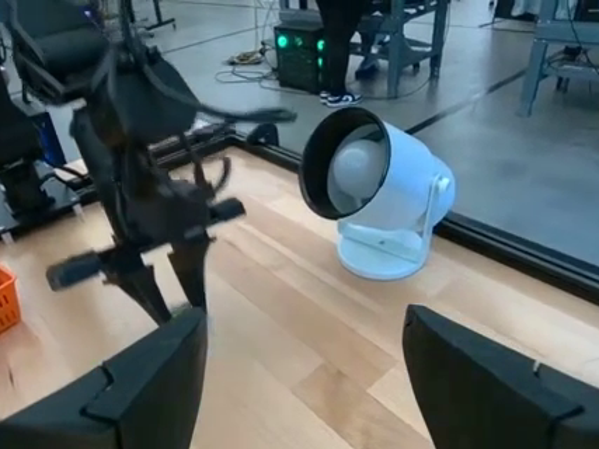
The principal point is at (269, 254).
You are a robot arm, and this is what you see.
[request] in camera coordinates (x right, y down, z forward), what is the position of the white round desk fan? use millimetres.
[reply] (106, -64, 443)
